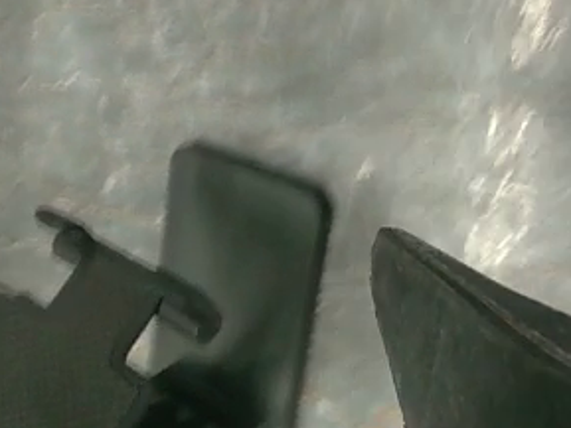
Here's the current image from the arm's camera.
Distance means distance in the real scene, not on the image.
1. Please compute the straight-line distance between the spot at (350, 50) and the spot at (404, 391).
13.8 centimetres
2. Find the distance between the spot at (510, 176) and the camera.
23.1 centimetres
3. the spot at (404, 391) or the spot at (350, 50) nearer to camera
The spot at (404, 391)
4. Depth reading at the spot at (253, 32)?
27.0 centimetres
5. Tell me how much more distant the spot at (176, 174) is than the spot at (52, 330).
6.4 centimetres
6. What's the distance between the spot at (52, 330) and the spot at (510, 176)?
14.4 centimetres
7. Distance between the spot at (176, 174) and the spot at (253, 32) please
6.6 centimetres
